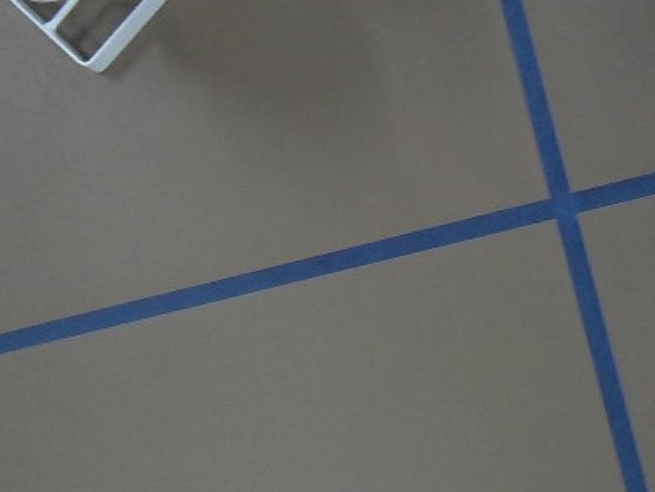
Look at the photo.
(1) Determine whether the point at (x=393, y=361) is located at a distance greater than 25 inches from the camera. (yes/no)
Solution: No.
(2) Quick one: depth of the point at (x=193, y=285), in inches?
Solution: About 14.7 inches.
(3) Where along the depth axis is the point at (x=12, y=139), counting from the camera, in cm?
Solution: About 39.2 centimetres.
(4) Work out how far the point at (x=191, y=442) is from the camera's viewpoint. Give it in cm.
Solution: About 37.4 centimetres.
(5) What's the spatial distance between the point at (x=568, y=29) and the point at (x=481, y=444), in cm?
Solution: About 19.7 centimetres.
